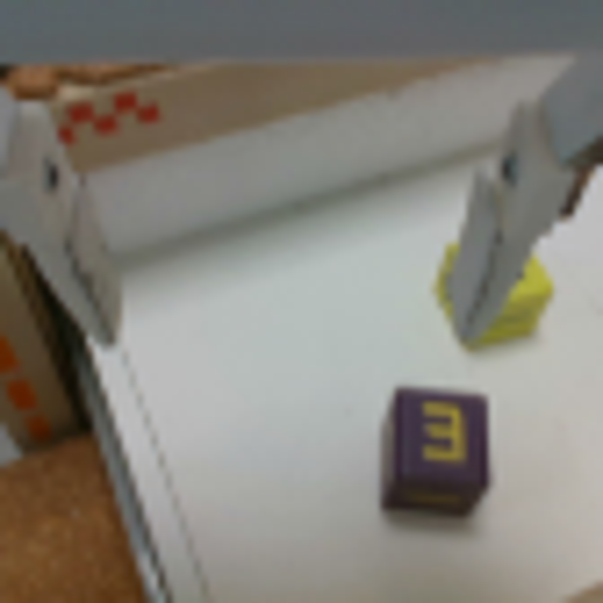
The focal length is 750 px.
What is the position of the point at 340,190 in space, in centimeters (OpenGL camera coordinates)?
(1.6, 5.6, -37.7)

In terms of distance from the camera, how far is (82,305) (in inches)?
7.07

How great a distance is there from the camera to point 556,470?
30.4 centimetres

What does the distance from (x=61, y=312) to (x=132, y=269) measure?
7.3 centimetres

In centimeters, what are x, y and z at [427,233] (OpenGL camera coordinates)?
(5.7, 3.4, -36.7)

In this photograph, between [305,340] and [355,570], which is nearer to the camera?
[355,570]

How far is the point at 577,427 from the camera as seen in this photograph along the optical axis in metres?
0.315

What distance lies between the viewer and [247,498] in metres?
0.292

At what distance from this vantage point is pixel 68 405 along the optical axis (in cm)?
41.0

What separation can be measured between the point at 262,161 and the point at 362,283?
72 mm

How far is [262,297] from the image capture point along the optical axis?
1.124 feet

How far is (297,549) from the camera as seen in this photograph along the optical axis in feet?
0.927

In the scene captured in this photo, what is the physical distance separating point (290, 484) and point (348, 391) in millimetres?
47

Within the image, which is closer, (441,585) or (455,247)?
(441,585)

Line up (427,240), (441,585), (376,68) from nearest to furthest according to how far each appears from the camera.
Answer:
(441,585)
(376,68)
(427,240)

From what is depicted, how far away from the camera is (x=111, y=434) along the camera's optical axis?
0.359 metres

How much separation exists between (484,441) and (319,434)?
0.224 feet

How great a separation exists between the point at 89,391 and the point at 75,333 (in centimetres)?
3.2

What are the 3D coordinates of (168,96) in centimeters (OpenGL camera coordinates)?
(-5.0, 7.4, -27.1)

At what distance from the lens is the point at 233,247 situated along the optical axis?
1.169 ft

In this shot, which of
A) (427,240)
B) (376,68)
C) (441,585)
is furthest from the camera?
(427,240)

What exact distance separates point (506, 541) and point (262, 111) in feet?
0.631

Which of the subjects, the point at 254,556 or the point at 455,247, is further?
the point at 455,247
